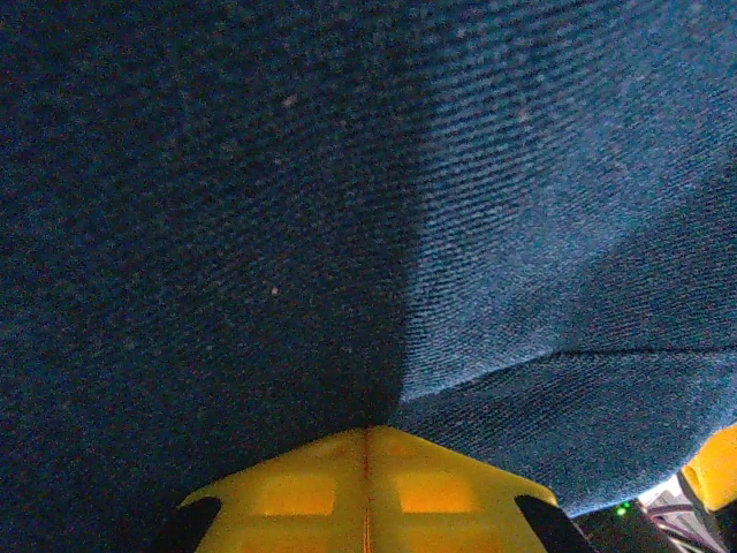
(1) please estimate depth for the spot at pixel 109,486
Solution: ~0.072 m
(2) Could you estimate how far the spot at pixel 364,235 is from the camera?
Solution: ~0.064 m
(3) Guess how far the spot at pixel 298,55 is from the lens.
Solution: ~0.048 m
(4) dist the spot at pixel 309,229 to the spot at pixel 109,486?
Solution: ~0.053 m
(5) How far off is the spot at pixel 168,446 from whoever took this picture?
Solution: ~0.072 m
